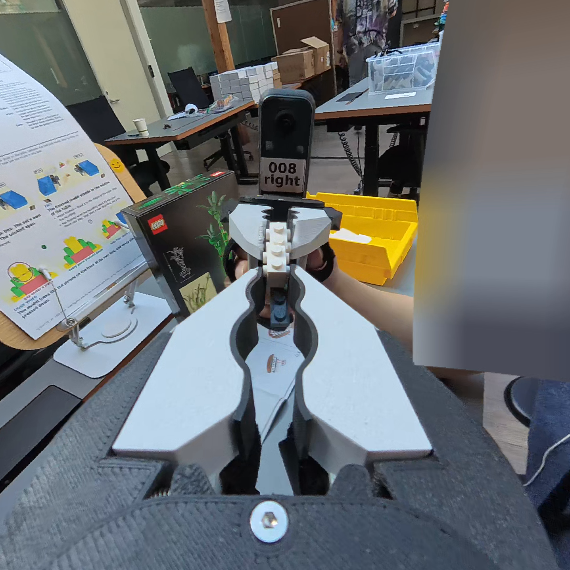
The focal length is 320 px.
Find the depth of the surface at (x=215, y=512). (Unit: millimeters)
49

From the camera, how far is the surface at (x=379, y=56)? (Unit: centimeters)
189.6

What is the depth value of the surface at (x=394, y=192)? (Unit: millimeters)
2197

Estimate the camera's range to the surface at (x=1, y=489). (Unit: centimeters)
44.8

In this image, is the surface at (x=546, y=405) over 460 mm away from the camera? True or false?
False

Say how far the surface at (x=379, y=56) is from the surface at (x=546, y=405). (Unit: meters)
2.140

